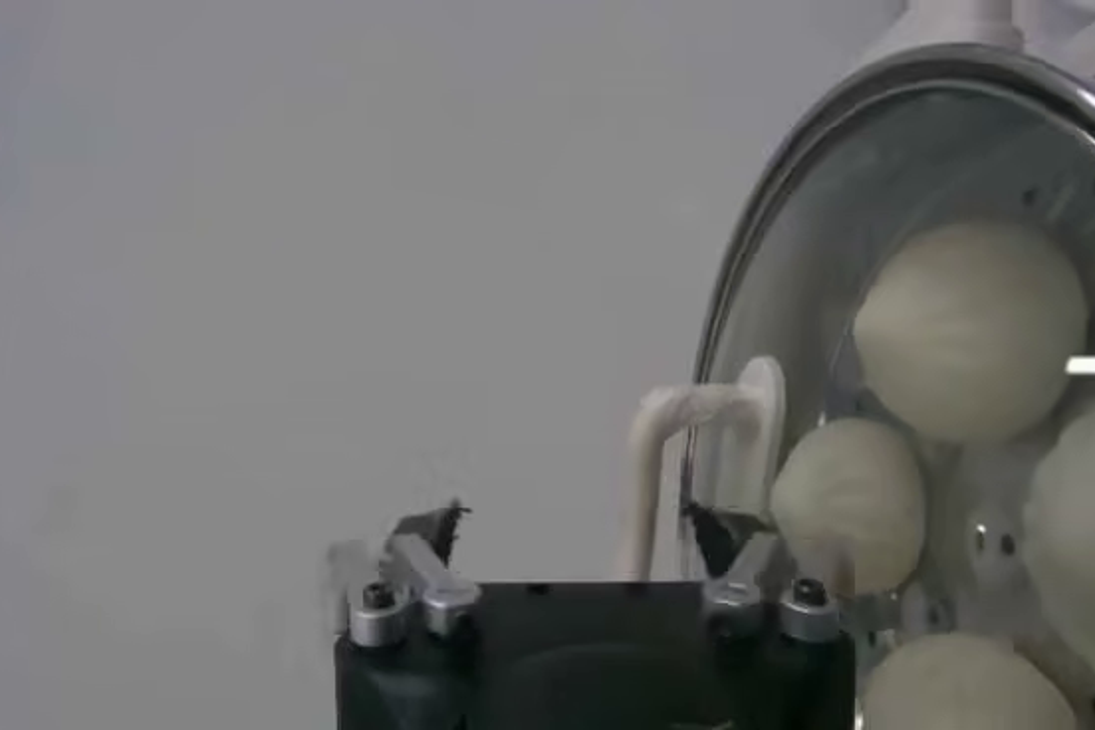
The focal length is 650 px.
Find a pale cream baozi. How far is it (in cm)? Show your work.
Location: (848, 500)
Edges: (793, 449), (920, 548)
Size in pixels = sqrt((920 - 793)^2 + (548 - 449)^2) = 161 px
Physical size: about 6.3 cm
Depth = focal length * physical size / size in pixels = 650 * 6.3 / 161 = 25.4 cm
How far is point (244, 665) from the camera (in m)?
0.492
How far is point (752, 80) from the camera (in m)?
0.522
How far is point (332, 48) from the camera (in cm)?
49.6
